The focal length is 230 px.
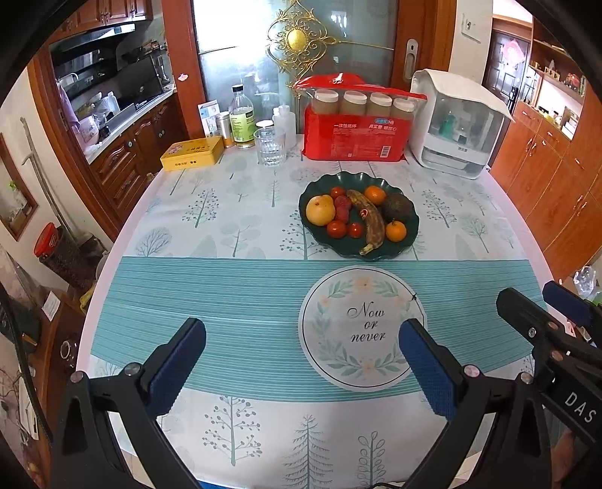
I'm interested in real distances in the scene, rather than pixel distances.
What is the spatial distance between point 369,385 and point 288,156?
1.877 feet

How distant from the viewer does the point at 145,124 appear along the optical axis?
4.130 ft

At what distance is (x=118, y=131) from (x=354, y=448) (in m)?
1.792

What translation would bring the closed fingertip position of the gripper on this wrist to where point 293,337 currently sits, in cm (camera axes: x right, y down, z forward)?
(-0.9, 8.3, 18.6)

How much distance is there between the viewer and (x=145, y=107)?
1.225m

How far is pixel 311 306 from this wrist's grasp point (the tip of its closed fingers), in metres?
0.219

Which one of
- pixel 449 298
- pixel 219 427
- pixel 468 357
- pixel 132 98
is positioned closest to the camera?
pixel 219 427

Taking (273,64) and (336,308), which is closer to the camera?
(336,308)

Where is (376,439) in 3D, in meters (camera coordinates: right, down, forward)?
(0.103, 0.245, 0.223)

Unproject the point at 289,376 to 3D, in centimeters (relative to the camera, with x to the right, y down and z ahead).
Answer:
(-1.4, 16.5, 28.3)

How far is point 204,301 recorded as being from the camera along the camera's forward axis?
0.350 m

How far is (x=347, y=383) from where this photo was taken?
27.5cm

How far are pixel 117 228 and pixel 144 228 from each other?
955mm

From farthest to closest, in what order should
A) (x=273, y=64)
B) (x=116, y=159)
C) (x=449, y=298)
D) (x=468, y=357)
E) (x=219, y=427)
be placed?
(x=116, y=159) → (x=273, y=64) → (x=449, y=298) → (x=468, y=357) → (x=219, y=427)

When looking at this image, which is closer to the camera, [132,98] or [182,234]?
[182,234]

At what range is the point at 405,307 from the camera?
1.110 ft

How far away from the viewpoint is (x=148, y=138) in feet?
4.350

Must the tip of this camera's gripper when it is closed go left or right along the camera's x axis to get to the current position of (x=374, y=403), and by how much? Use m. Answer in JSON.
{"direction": "right", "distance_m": 0.102}

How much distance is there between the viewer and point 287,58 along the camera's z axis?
0.501 meters

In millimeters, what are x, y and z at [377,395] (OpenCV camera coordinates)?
(107, 192, 262)

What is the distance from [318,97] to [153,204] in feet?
1.567

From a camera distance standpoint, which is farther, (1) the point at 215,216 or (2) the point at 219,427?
(1) the point at 215,216

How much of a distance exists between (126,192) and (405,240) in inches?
63.49

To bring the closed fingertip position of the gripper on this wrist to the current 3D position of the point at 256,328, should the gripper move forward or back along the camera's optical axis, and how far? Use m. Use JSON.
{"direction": "forward", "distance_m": 0.194}

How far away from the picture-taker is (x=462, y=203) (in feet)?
1.602

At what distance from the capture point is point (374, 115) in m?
0.461

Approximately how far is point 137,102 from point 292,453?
2.268 metres
